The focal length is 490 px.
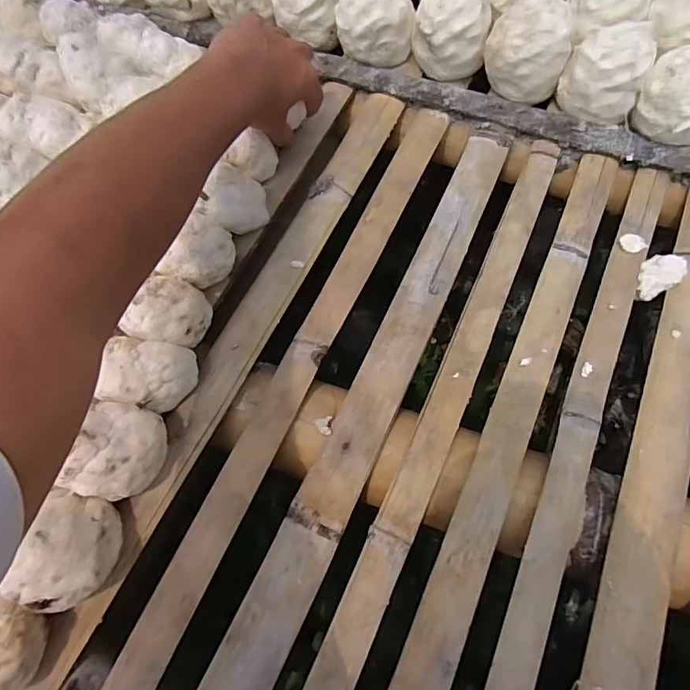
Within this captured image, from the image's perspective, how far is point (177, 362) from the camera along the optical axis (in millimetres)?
412

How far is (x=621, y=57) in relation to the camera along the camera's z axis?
43.6 centimetres

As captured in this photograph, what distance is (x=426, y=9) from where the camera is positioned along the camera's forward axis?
486 millimetres

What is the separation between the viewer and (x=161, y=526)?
0.404 meters

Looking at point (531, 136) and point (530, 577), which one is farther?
point (531, 136)

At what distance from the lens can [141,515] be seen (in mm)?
402

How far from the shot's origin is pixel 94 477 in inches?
14.49

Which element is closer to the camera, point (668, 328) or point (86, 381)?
point (86, 381)

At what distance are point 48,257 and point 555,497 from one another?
1.209ft

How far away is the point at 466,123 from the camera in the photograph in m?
0.528

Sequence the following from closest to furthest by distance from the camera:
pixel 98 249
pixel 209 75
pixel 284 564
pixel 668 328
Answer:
pixel 98 249 < pixel 209 75 < pixel 284 564 < pixel 668 328

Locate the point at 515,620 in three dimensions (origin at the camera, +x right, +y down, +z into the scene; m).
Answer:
(0.122, 0.195, 0.356)

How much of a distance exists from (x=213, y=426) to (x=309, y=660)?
0.617ft

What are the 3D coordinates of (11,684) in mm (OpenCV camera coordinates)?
(-210, 213, 339)

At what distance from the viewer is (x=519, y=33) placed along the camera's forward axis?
45.1 cm

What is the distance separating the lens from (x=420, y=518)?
386 millimetres

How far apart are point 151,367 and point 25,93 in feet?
1.126

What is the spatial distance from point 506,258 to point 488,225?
1.64 inches

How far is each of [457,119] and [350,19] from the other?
6.05 inches

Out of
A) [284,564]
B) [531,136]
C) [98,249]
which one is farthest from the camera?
[531,136]

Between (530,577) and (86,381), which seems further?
(530,577)

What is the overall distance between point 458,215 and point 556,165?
13.4 centimetres

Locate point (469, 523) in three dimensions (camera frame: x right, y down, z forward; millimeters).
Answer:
(94, 132, 374)
